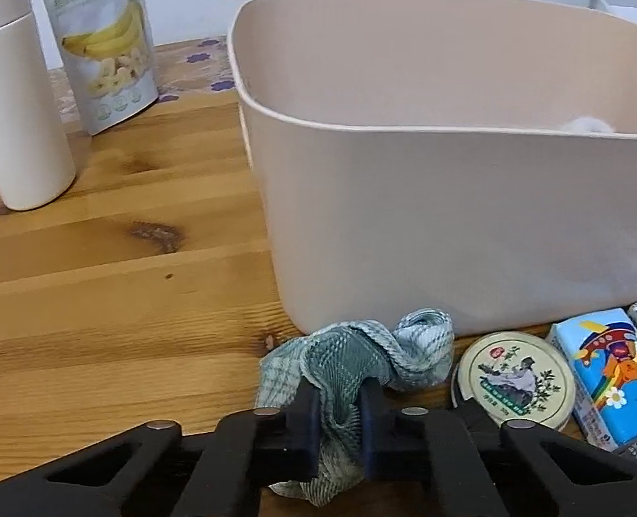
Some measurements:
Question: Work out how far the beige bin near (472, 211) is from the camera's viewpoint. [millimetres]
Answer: 153 mm

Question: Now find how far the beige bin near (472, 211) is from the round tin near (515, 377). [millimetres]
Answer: 77 mm

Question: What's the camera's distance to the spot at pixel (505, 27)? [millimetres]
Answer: 302 mm

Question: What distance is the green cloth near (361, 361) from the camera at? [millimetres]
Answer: 142 mm

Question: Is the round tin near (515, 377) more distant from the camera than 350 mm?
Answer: no

